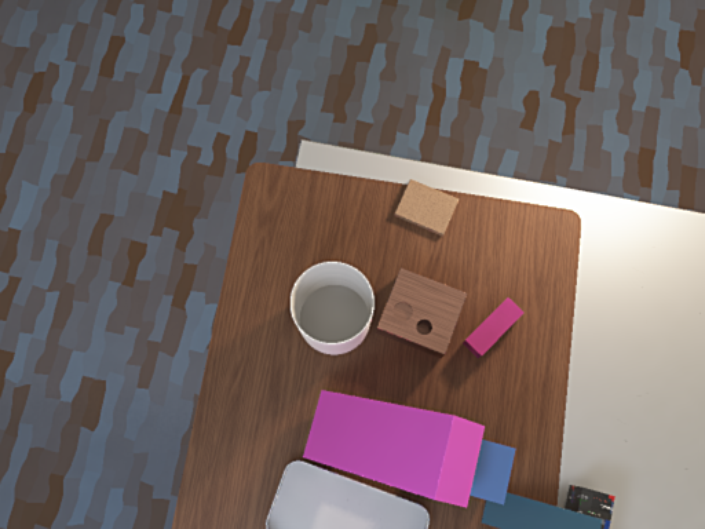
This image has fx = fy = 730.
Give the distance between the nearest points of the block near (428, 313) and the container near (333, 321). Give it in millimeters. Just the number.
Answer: 9
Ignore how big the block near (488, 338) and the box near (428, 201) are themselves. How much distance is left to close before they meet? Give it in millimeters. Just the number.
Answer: 110
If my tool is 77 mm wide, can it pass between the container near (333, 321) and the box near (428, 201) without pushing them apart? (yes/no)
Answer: yes
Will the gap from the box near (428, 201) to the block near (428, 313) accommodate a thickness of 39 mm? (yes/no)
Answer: yes
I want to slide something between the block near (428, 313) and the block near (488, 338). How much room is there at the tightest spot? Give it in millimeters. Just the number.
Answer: 18
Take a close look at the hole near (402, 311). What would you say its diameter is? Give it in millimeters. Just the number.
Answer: 23
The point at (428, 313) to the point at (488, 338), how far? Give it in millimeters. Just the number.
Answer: 77
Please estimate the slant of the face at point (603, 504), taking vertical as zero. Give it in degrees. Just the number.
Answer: 90
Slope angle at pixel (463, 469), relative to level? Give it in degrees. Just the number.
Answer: 41
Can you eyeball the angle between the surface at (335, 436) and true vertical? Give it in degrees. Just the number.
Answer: 41
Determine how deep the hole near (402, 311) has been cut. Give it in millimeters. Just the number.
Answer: 5
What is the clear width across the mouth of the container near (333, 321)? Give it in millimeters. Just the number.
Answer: 89
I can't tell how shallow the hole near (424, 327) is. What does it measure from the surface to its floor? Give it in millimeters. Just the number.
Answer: 32
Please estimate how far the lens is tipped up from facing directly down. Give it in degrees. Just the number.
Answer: 14
